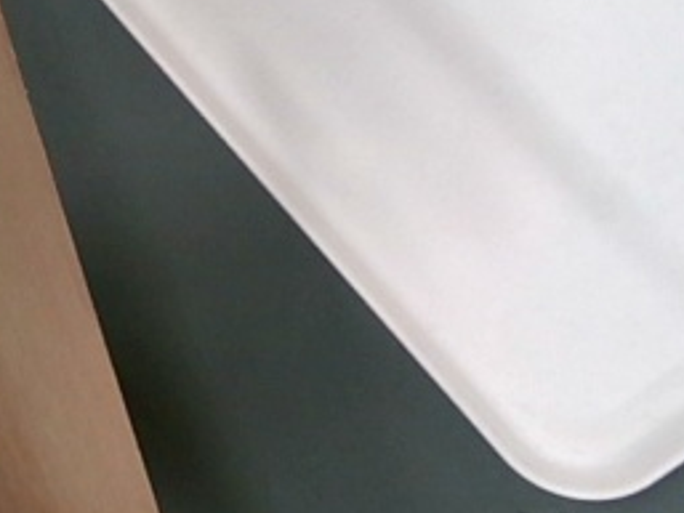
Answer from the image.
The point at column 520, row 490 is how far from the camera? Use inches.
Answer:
15.0 inches.
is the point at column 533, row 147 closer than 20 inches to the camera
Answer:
Yes.
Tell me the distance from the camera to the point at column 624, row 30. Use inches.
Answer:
13.0 inches.
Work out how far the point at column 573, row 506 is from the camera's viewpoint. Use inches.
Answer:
14.8 inches.
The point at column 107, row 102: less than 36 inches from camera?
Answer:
Yes.
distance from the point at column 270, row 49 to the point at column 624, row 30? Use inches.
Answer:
4.9 inches.
